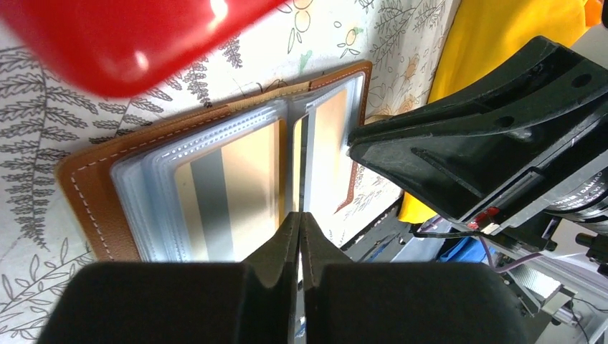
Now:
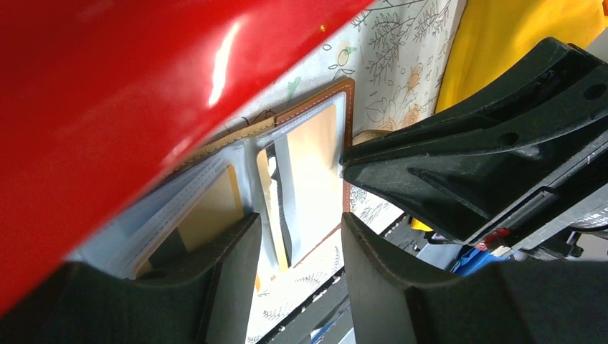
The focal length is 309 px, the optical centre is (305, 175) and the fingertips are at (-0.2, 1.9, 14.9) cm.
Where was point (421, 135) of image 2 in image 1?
[424, 118]
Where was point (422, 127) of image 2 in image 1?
[425, 111]
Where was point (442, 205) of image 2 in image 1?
[438, 186]
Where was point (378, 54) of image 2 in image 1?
[382, 39]
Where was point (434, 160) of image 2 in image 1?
[436, 140]
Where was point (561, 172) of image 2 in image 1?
[548, 153]
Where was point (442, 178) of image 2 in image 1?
[442, 159]
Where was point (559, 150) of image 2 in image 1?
[548, 134]
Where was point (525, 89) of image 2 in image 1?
[518, 80]
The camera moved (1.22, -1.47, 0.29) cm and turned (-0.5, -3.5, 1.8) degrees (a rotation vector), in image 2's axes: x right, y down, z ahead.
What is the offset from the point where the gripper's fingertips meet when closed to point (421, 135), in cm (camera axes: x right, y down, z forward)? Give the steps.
Match in image 1: (424, 118)
Lens distortion: small
Corrected for the turn = (424, 118) rotated by (0.5, 3.5, -1.8) degrees = (444, 110)
Shift in y = 110 - 135 = -25 px
Pixels from centre = 110 - 175 = -65 px
Depth = (focal length * move down - pixels from centre * move ahead) / shift = (309 * (-1.47) - (-65) * 0.29) / (-25) = (-454.23 - (-18.85)) / (-25) = -435.38 / (-25) = 17.4 cm
Right of the camera = (x - centre x) * depth / focal length = (421 - 305) * 17.4 / 309 = 6.5 cm
Down from the camera = (y - centre y) * depth / focal length = (135 - 175) * 17.4 / 309 = -2.3 cm
From the fingertips = (right, down, depth) - fingertips = (6.5, -2.3, 17.4) - (-0.2, 1.9, 14.9) = (6.7, -4.2, 2.5) cm
If I closed now, would that point be between the fingertips? no
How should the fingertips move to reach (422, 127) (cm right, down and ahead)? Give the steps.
Match in image 1: (425, 111)
Lens distortion: small
Corrected for the turn = (425, 111) rotated by (0.5, 3.5, -1.8) degrees = (445, 102)
Shift in y = 102 - 127 = -25 px
Pixels from centre = 102 - 175 = -73 px
Depth = (focal length * move down - pixels from centre * move ahead) / shift = (309 * (-1.47) - (-73) * 0.29) / (-25) = (-454.23 - (-21.17)) / (-25) = -433.06 / (-25) = 17.3 cm
Right of the camera = (x - centre x) * depth / focal length = (422 - 305) * 17.3 / 309 = 6.6 cm
Down from the camera = (y - centre y) * depth / focal length = (127 - 175) * 17.3 / 309 = -2.7 cm
From the fingertips = (right, down, depth) - fingertips = (6.6, -2.7, 17.3) - (-0.2, 1.9, 14.9) = (6.8, -4.6, 2.4) cm
If I closed now, would that point be between the fingertips? no
